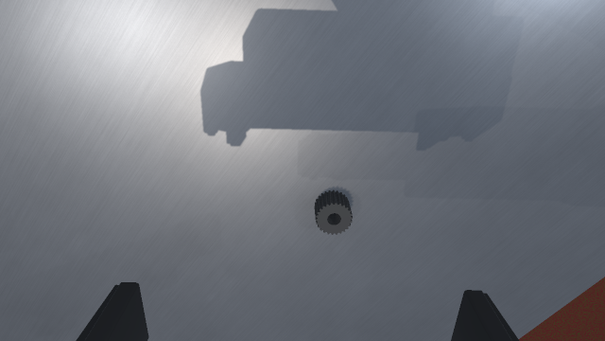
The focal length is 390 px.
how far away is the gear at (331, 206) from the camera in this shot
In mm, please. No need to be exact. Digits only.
230
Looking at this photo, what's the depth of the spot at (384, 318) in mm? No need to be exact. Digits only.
291
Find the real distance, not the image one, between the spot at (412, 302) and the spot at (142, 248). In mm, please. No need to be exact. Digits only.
197
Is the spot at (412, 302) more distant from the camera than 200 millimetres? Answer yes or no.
yes
